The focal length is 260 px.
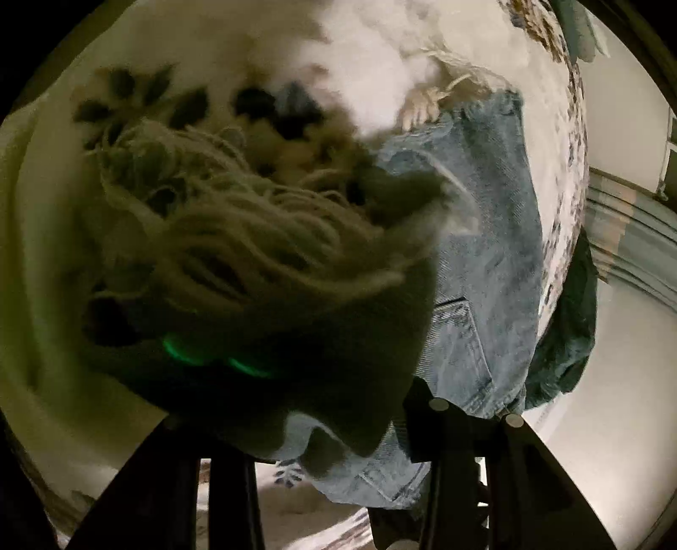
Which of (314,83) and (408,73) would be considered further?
(408,73)

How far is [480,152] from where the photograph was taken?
6.91 inches

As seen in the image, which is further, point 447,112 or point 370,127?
point 447,112

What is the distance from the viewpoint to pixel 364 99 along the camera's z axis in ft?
0.414

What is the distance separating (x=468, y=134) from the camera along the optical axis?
0.543ft

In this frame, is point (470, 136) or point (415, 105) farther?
point (470, 136)

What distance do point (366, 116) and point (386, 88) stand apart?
0.030 meters

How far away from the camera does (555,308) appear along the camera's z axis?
30.96 inches

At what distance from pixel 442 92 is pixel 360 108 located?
0.084 m

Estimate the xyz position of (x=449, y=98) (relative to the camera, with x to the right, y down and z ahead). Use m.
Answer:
(0.090, -0.149, 0.153)

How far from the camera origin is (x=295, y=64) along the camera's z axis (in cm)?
9.7

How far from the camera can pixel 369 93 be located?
4.96 inches

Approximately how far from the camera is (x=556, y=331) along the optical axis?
74.5 cm

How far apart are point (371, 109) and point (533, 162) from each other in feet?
1.025

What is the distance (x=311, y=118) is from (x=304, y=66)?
32 mm

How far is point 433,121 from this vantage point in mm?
154

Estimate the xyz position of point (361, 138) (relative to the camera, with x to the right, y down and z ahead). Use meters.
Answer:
(0.014, -0.086, 0.134)
